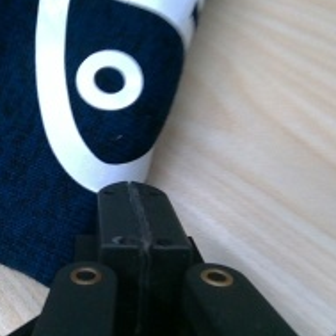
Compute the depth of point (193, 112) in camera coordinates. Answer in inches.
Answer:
6.3 in
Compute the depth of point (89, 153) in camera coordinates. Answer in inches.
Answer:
5.1 in
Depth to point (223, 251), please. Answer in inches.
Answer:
5.3 in
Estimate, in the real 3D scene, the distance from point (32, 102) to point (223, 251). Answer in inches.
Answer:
3.3 in
